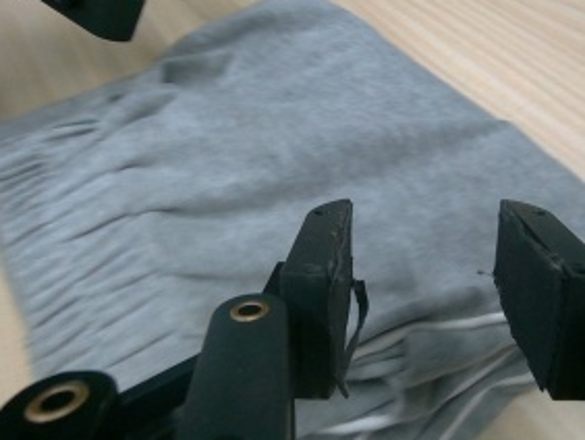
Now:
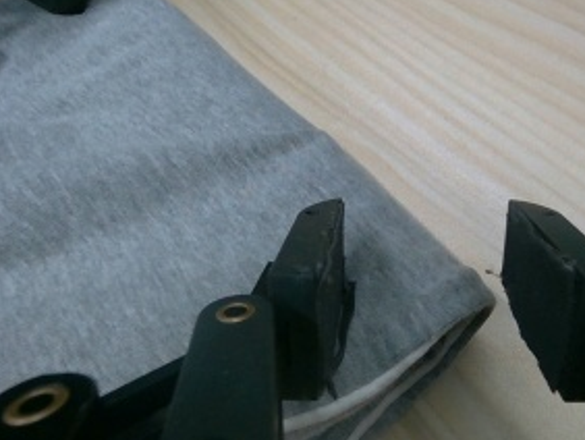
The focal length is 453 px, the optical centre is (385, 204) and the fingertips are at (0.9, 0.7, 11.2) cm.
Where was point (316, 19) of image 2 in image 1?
[478, 44]
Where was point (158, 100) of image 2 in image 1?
[371, 93]
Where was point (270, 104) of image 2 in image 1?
[466, 101]
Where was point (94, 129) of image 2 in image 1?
[318, 113]
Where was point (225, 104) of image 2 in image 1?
[430, 98]
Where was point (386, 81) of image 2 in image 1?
[541, 94]
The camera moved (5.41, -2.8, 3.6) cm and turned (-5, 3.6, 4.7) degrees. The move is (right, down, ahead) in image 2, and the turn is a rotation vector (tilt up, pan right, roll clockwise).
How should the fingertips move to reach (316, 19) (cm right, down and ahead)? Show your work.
Same point in image 1: (478, 44)
Lens distortion: small
Without the rotation = (478, 44) rotated by (5, -3.6, -4.7) degrees = (436, -6)
Parallax in x = 436 - 316 = 120 px
Pixels from centre = 436 - 385 = 51 px
Depth = (focal length × move right - pixels from centre × move ahead) / parallax = (453 × 5.41 - 51 × 3.6) / 120 = (2450.73 - 183.6) / 120 = 2267.13 / 120 = 18.9 cm
Right of the camera = (x - centre x) × depth / focal length = (316 - 385) × 18.9 / 453 = -2.9 cm
Down from the camera = (y - centre y) × depth / focal length = (19 - 204) × 18.9 / 453 = -7.7 cm
Offset = (right, down, depth) - fingertips = (-2.9, -7.7, 18.9) - (0.9, 0.7, 11.2) = (-3.8, -8.4, 7.7) cm
Would closing now pinch that exact spot? no
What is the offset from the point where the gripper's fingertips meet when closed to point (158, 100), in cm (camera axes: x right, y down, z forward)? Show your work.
Same point in image 1: (371, 93)
Lens distortion: small
Without the rotation = (371, 93) rotated by (5, -3.6, -4.7) degrees = (331, 52)
Parallax in x = 331 - 158 = 173 px
Pixels from centre = 331 - 385 = -54 px
Depth = (focal length × move right - pixels from centre × move ahead) / parallax = (453 × 5.41 - (-54) × 3.6) / 173 = (2450.73 - (-194.4)) / 173 = 2645.13 / 173 = 15.3 cm
Right of the camera = (x - centre x) × depth / focal length = (158 - 385) × 15.3 / 453 = -7.7 cm
Down from the camera = (y - centre y) × depth / focal length = (100 - 204) × 15.3 / 453 = -3.5 cm
Offset = (right, down, depth) - fingertips = (-7.7, -3.5, 15.3) - (0.9, 0.7, 11.2) = (-8.6, -4.2, 4.1) cm
Would closing now pinch that exact spot? no
